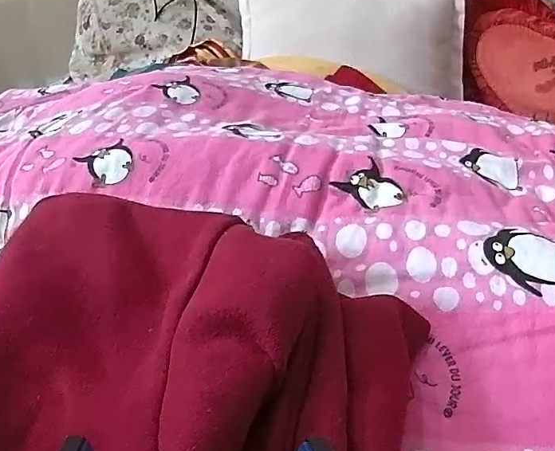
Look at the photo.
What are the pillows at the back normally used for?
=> They support the head or back when someone is lying down or sitting.
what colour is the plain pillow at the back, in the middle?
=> white
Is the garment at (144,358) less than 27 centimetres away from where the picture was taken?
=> Yes
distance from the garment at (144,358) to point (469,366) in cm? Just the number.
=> 14.9
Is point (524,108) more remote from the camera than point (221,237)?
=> Yes
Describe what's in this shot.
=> A dark red piece of fabric lies bunched up on a bed with a printed penguin cover, with several pillows or cushions at the far end.
